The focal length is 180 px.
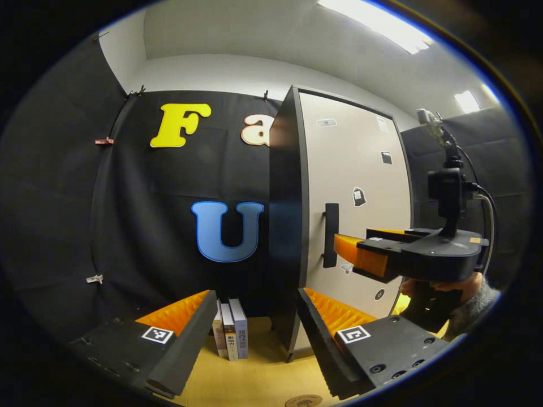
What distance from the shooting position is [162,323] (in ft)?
0.241

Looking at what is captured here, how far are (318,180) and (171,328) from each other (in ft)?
1.285

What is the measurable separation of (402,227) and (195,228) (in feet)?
2.546

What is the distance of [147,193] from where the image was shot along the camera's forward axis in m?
0.675

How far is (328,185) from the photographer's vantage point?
1.306ft

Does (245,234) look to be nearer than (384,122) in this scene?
No

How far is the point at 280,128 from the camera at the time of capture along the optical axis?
56.8cm

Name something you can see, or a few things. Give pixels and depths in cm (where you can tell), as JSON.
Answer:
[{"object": "cabinet", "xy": [285, 226], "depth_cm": 49.6}, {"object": "wooden table", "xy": [257, 379]}, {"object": "coaster", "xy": [304, 401]}]

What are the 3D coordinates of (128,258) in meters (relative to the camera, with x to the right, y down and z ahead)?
(-0.650, 0.287, 0.604)

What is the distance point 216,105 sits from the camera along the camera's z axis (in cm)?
86.3

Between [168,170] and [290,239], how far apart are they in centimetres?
64.5

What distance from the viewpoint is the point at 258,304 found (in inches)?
29.77

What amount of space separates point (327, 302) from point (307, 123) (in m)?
0.432

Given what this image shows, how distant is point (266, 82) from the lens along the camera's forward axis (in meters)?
1.062

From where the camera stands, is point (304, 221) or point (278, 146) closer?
point (304, 221)

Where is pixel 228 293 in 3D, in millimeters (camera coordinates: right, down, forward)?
(-192, 476, 725)

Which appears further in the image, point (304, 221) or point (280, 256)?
point (280, 256)

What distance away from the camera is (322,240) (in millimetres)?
381
